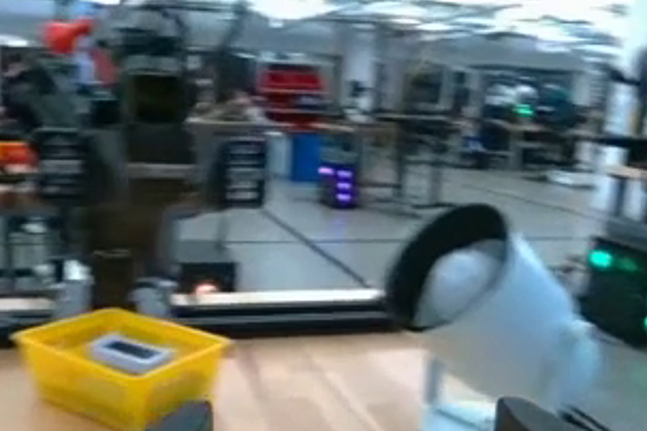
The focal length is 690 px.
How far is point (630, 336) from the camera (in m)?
3.43
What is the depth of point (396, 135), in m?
5.57
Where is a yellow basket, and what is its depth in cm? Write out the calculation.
Pixel: (88, 389)
Opposite edges: (16, 340), (207, 395)
Span in pixels = √((207 - 16)² + (395 - 340)²) = 199 px
Actual span ≈ 16.7 cm
Distance from the camera = focal length · actual span / span in pixels = 690 · 16.7 / 199 = 57.9 cm
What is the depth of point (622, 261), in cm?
345.4
